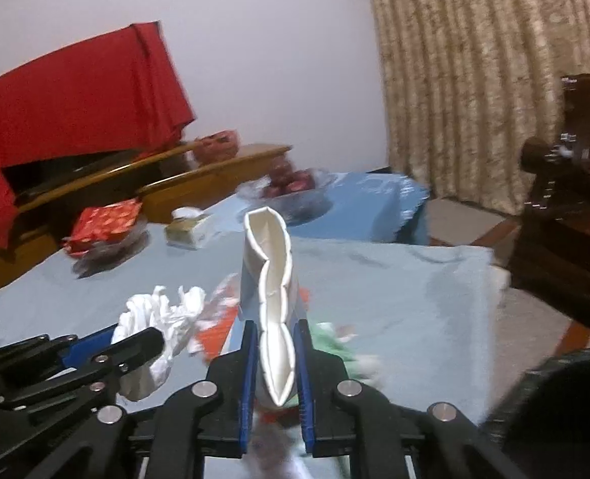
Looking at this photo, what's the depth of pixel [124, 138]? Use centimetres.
126.3 centimetres
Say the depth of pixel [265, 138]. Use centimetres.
196.3 centimetres
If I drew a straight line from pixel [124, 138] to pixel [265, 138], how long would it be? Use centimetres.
94.7 centimetres
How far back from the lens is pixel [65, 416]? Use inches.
2.9 inches
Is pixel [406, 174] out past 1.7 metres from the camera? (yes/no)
yes
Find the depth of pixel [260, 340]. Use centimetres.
10.6 centimetres
